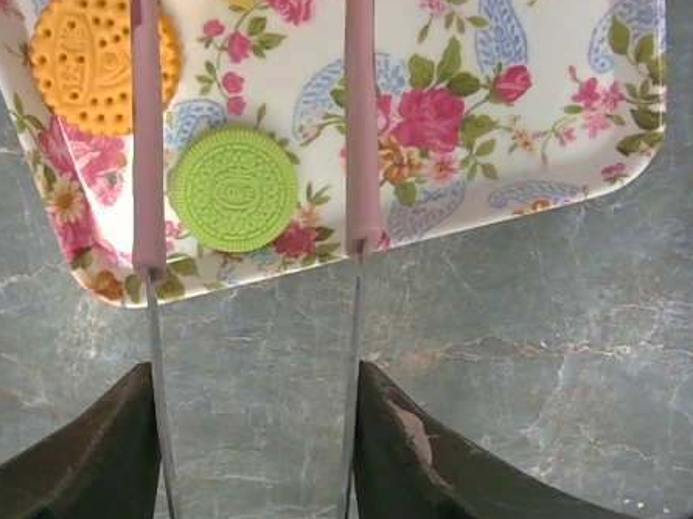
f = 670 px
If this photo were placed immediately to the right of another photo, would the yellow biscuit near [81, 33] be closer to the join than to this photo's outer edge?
yes

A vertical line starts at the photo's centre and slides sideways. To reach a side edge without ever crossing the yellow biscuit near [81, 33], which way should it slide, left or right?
right

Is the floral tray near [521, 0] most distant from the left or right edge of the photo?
left

